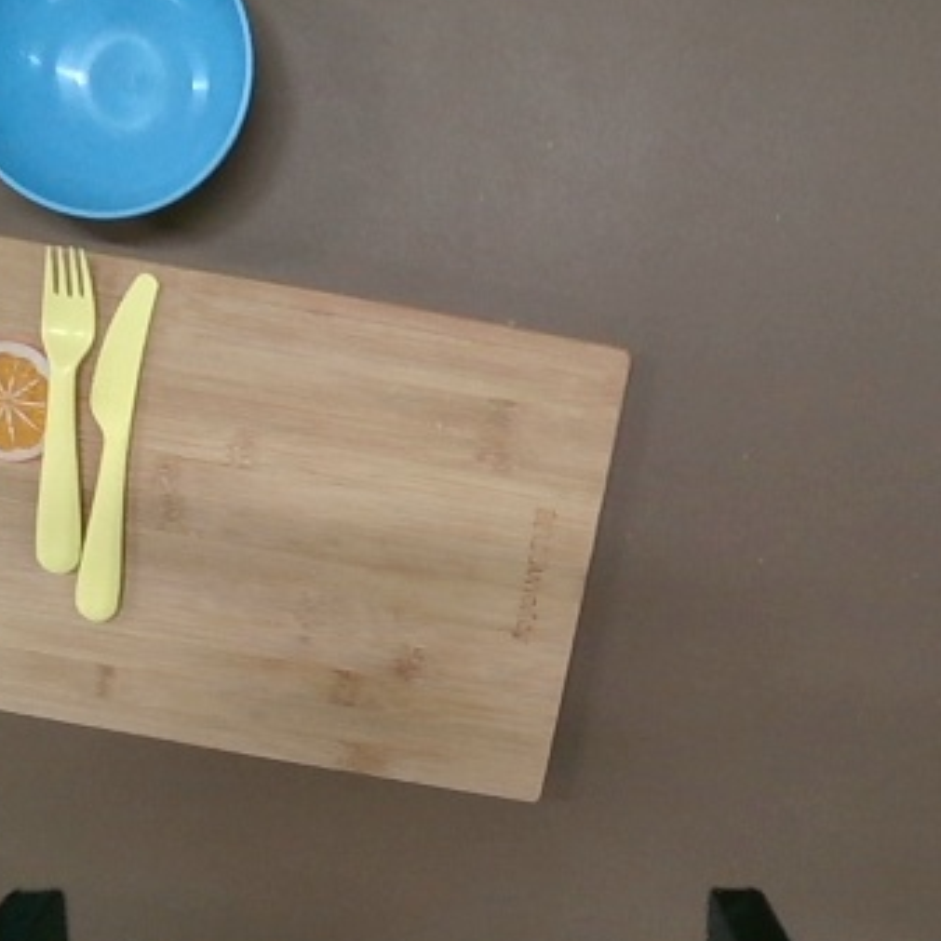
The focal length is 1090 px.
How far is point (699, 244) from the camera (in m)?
0.529
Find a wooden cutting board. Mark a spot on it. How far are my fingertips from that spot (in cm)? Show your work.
Where the fingertips would meet: pixel (390, 912), depth ~ 16.4 cm
Wooden cutting board: pixel (367, 484), depth ~ 53.5 cm
Ahead = object depth - fingertip depth = 53.5 - 16.4 = 37.1 cm
Right of the fingertips ~ -3.5 cm
Down from the fingertips ~ -7.2 cm
Total distance = sqrt(ahead**2 + right**2 + down**2) = sqrt(37.1**2 + (-3.5)**2 + (-7.2)**2) = 38.0 cm
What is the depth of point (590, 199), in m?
0.525
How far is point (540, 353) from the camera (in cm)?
52.4
